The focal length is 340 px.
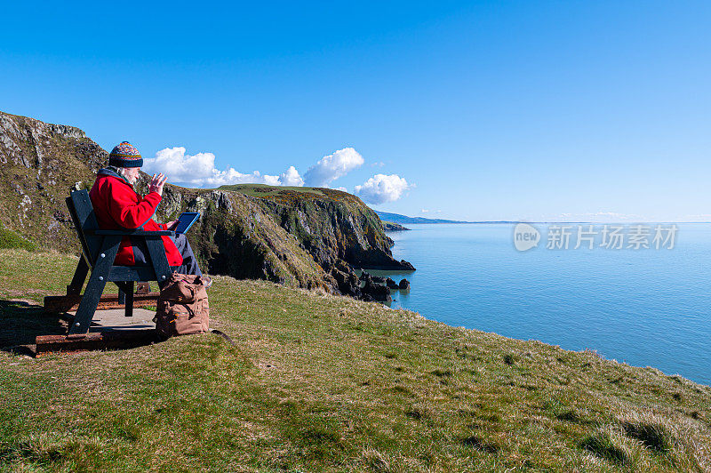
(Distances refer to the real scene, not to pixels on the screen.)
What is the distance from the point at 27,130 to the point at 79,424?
85894 mm

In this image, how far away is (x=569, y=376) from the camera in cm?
1105

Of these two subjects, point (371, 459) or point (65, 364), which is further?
point (65, 364)

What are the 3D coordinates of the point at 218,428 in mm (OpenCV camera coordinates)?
(-1736, 2421, 4344)

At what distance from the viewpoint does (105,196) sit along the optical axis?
6.04 m

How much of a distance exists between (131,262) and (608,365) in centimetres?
1620

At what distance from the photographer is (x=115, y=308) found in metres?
8.95

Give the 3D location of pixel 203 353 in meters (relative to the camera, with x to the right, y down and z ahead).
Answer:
(-2.81, 2.16, 6.34)

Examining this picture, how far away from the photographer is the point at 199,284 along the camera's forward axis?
686 centimetres

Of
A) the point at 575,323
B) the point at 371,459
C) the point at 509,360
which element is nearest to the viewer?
the point at 371,459

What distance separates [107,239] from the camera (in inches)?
239

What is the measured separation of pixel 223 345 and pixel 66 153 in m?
83.8

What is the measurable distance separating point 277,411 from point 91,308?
400 centimetres

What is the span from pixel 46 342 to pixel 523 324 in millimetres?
63688

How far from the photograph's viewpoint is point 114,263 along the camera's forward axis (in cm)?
626

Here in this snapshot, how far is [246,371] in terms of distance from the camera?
6324mm

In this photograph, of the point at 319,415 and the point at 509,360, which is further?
the point at 509,360

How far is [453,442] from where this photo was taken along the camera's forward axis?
4.84 metres

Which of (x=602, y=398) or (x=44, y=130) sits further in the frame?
(x=44, y=130)

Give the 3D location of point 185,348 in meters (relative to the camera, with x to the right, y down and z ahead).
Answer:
(-3.20, 2.10, 6.46)

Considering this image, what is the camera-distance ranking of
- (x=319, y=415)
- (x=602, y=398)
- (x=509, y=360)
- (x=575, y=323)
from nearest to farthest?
(x=319, y=415), (x=602, y=398), (x=509, y=360), (x=575, y=323)

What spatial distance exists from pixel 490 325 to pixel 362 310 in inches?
1887

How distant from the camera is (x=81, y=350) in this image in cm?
616
